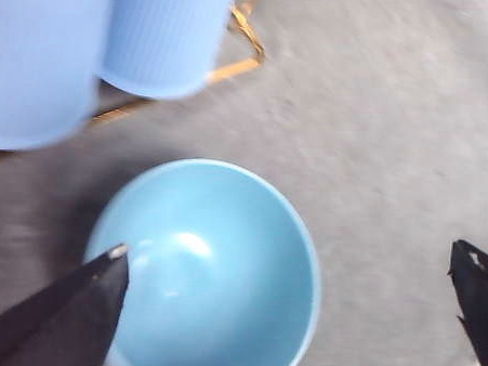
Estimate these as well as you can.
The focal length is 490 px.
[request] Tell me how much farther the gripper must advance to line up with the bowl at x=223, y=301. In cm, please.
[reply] 12.8 cm
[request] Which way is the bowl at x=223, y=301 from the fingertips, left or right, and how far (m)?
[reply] Left: 0.040 m
